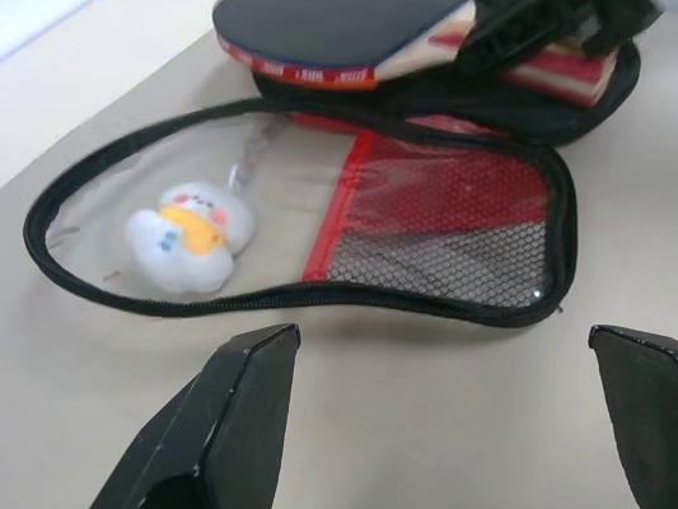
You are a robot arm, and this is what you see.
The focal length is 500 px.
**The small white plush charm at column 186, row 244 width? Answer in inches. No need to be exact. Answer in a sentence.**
It measures about 2 inches.

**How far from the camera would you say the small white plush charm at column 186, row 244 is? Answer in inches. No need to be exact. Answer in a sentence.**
It's roughly 8 inches from the lens.

